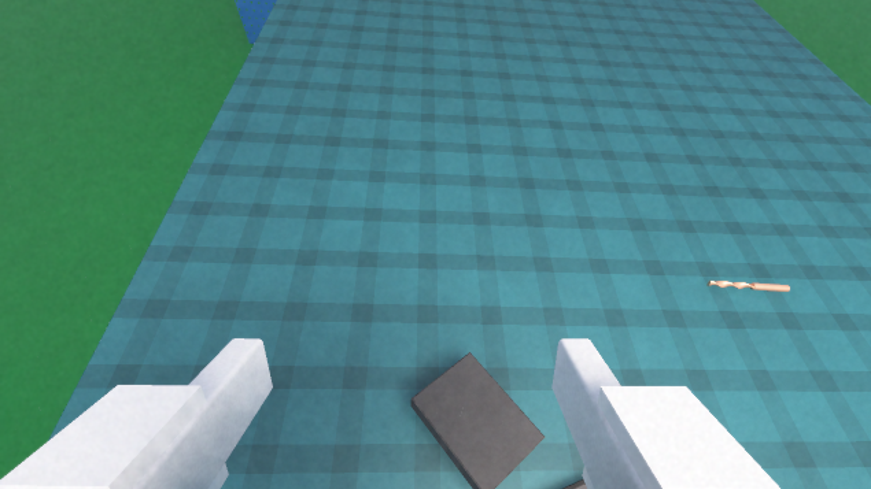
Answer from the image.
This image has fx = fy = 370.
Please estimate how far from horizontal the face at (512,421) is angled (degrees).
0

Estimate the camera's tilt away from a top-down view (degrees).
38

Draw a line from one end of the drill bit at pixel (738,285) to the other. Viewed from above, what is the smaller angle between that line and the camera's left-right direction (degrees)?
2

